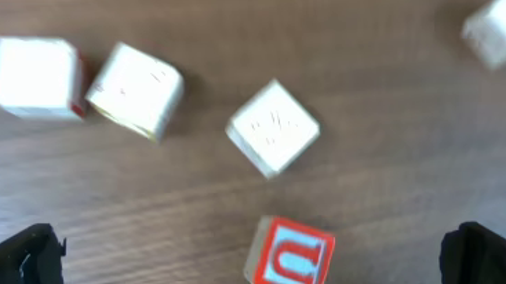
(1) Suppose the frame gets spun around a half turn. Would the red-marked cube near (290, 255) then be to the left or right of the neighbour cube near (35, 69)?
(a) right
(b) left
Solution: (b)
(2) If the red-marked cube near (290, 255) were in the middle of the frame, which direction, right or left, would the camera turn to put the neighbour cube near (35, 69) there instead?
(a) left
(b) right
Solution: (a)
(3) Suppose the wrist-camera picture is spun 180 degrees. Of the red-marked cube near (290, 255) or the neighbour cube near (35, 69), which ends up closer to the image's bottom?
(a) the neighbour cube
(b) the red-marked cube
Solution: (a)
